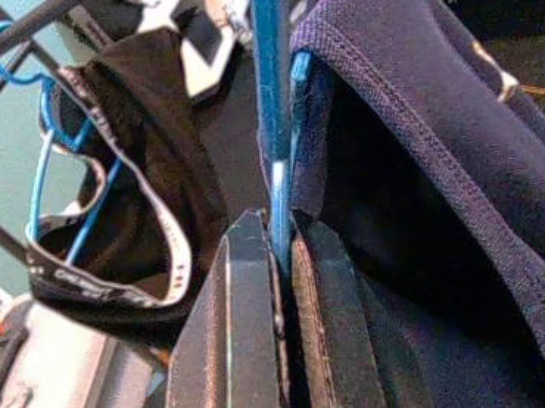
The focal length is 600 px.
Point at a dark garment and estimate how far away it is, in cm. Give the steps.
Location: (133, 282)
Edges: (111, 334), (164, 30)
Span in the image = √((164 - 111)² + (334 - 30)²) = 309 px
Actual span ≈ 32.8 cm
Distance = focal length · actual span / span in the image = 600 · 32.8 / 309 = 63.7 cm
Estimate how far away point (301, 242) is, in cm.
9.0
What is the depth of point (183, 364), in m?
0.076
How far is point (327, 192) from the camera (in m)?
0.131
